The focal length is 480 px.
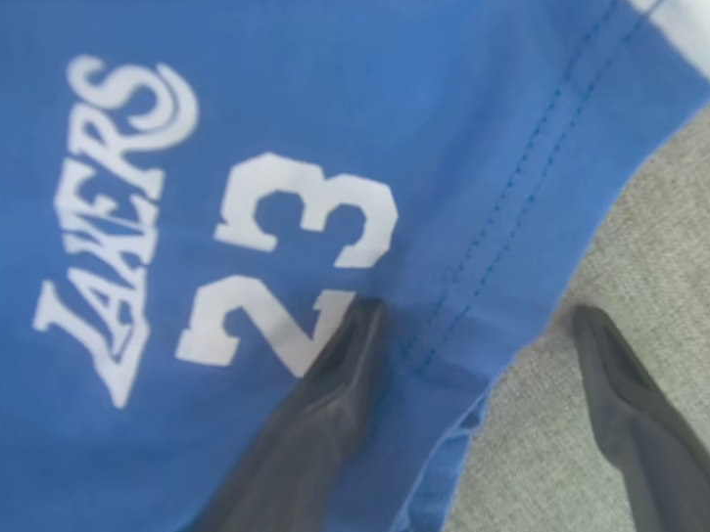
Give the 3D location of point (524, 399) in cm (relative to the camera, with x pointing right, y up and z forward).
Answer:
(3.5, -2.8, 9.6)

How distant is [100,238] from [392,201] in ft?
0.159

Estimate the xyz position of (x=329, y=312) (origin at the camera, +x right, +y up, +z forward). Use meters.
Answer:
(-0.004, -0.009, 0.093)

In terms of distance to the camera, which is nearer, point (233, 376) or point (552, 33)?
point (552, 33)

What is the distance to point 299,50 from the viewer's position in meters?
0.080

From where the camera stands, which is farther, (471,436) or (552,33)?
(471,436)

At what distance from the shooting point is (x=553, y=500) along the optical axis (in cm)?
10.1

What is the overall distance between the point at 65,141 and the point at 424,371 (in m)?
0.071

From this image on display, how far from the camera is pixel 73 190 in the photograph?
88 millimetres

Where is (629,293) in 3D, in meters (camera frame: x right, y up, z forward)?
(0.054, -0.006, 0.089)

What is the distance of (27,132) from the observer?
86mm

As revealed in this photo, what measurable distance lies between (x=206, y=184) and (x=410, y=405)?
5.3cm

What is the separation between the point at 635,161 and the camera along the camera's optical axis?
76 mm

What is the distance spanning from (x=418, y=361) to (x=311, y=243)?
0.029 m

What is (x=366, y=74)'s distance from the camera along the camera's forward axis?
0.081 metres

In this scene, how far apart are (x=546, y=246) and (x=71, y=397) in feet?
0.292

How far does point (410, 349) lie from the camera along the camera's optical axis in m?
0.092

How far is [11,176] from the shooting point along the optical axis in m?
0.088

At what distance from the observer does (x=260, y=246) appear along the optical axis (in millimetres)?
90
